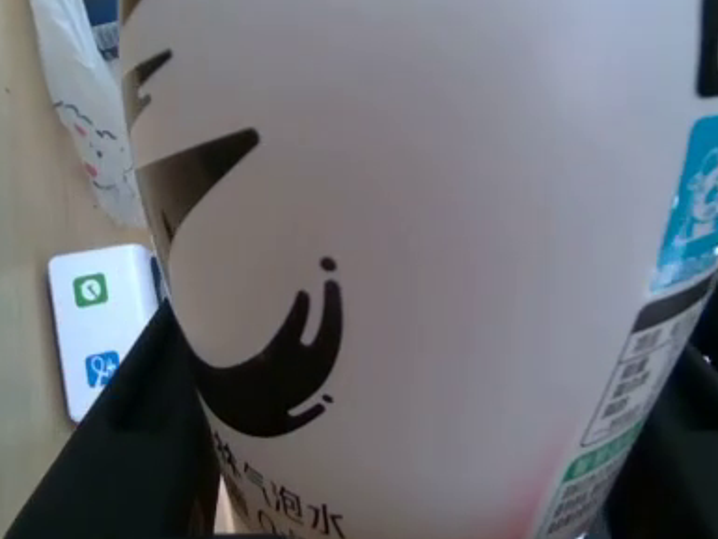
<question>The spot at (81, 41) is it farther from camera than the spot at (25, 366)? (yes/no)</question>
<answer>Yes.</answer>
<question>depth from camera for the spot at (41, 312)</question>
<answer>329mm.</answer>
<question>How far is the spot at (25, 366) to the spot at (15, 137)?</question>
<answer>144mm.</answer>
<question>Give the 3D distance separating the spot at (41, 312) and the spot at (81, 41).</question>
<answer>165mm.</answer>
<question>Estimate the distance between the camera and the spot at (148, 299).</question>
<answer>350mm.</answer>
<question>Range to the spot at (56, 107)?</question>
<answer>435mm.</answer>
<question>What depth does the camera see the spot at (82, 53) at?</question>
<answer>366mm.</answer>
